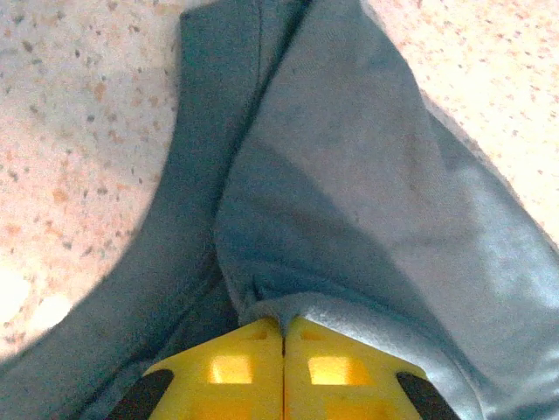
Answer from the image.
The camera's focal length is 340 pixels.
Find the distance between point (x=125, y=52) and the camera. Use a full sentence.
Measured from the camera, point (x=125, y=52) is 107 millimeters away.
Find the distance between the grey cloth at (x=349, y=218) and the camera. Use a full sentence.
Measured from the camera, the grey cloth at (x=349, y=218) is 148 millimeters away.
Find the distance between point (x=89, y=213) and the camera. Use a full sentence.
Measured from the camera, point (x=89, y=213) is 115 millimeters away.
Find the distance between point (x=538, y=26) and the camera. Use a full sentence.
Measured from the camera, point (x=538, y=26) is 164 millimeters away.
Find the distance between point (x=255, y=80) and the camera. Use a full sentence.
Measured from the camera, point (x=255, y=80) is 122 millimeters away.
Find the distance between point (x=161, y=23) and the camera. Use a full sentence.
Measured from the camera, point (x=161, y=23) is 108 millimeters away.
